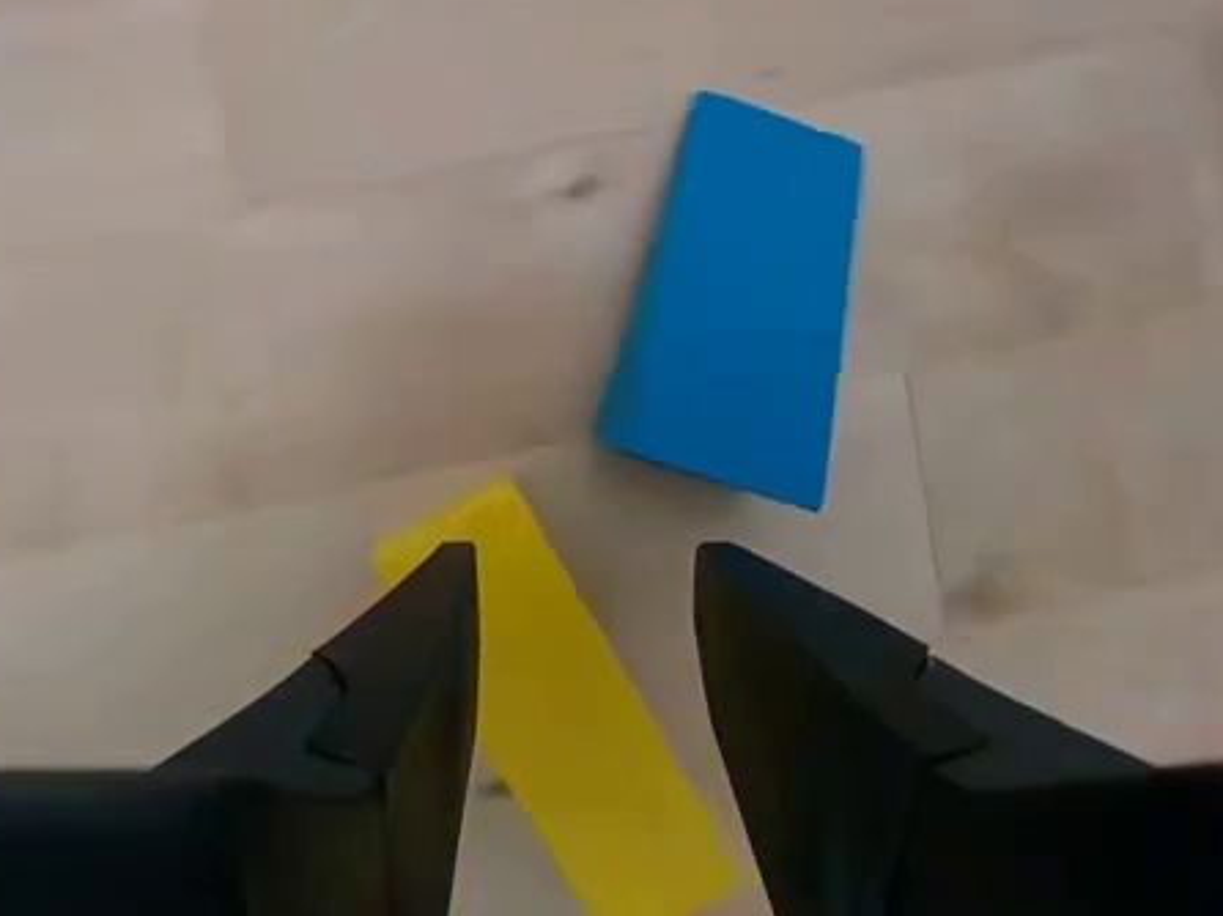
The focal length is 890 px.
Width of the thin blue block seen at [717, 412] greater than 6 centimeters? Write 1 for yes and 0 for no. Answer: 0
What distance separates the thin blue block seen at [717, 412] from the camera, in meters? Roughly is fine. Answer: ~0.13 meters.
